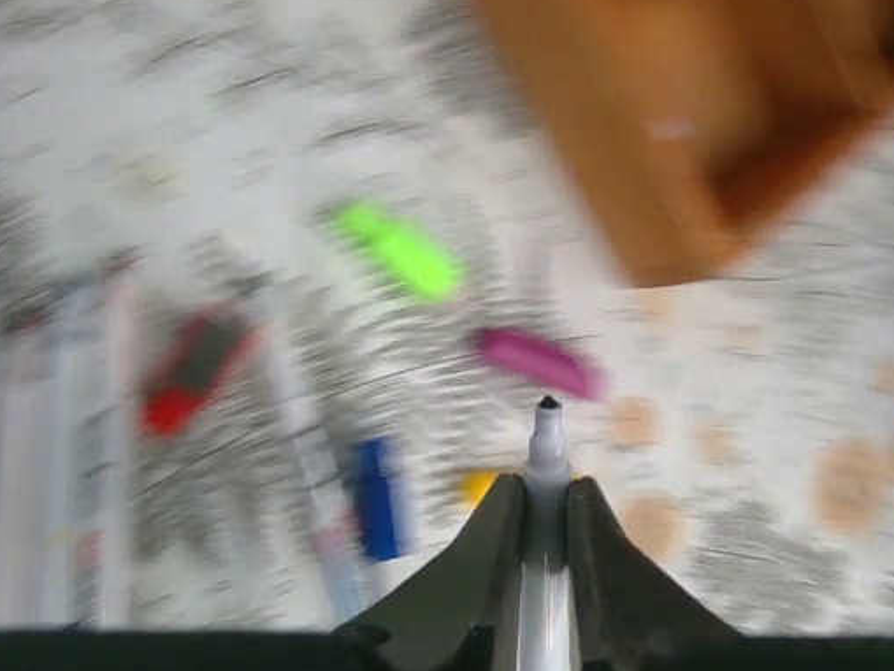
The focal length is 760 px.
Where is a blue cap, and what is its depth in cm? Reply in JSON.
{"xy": [371, 480], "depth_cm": 20.6}
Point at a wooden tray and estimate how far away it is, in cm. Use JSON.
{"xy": [712, 71], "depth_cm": 26.1}
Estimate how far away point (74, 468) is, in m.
0.173
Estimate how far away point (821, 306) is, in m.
0.298
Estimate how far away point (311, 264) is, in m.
0.204
